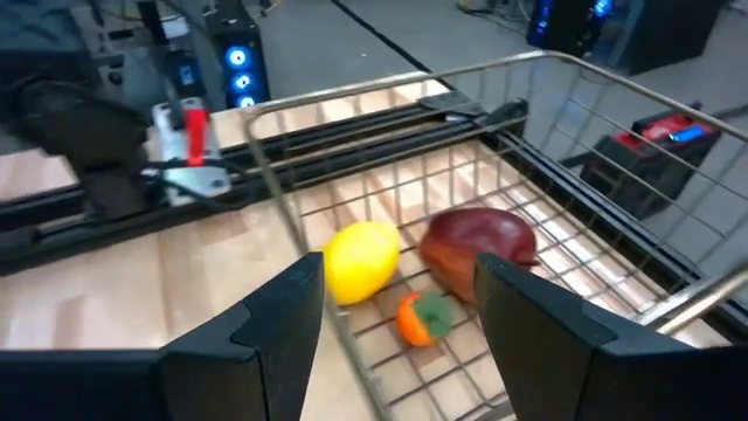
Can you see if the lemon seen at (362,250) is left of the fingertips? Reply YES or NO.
YES
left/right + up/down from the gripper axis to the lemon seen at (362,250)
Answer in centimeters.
left 1.7 cm / down 6.2 cm
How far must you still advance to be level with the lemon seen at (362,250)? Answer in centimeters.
13.5 cm
